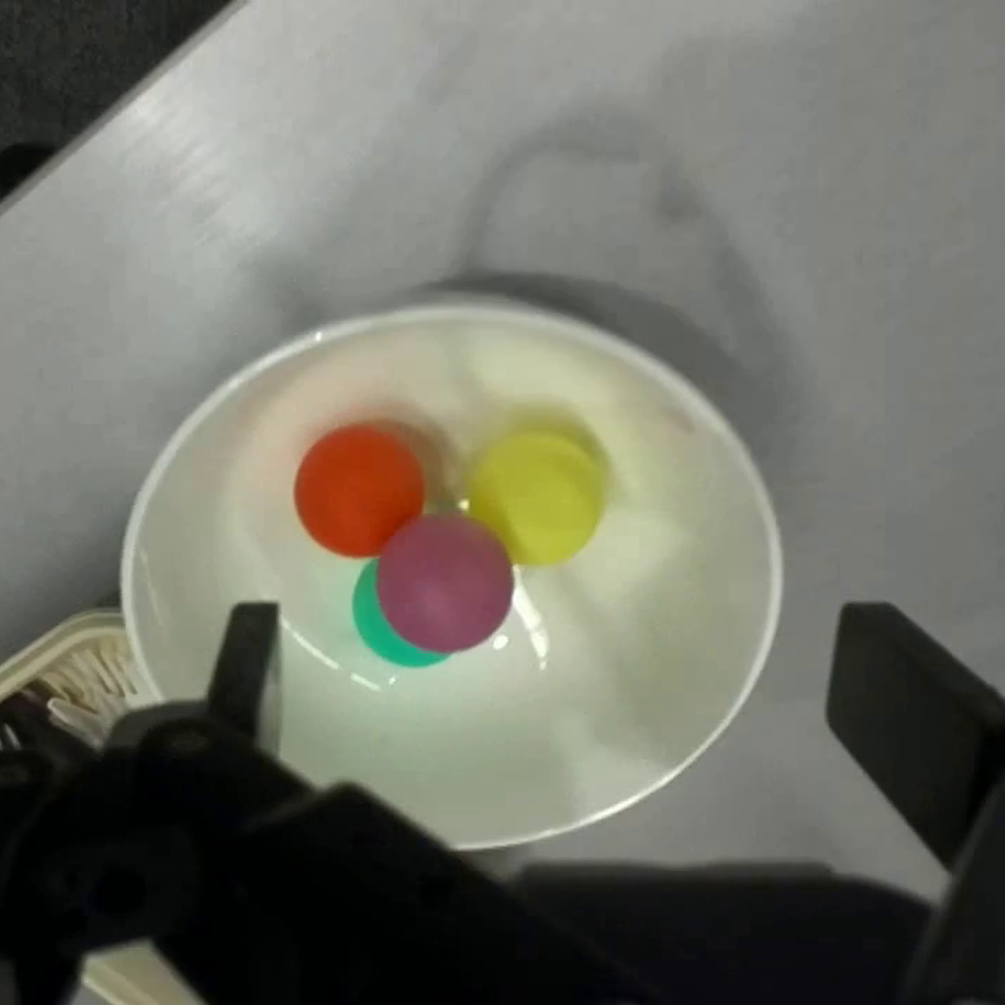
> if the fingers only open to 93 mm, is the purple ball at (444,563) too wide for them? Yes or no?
no
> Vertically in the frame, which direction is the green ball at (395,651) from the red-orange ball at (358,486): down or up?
down
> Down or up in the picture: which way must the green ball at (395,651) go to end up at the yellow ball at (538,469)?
up
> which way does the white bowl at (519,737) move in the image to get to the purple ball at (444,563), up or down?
up
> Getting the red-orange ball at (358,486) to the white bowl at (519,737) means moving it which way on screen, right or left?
right
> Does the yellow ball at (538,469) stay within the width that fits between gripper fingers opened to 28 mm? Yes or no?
no
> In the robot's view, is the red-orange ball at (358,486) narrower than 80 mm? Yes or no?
yes
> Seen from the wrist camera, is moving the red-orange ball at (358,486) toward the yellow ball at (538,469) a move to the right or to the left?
right
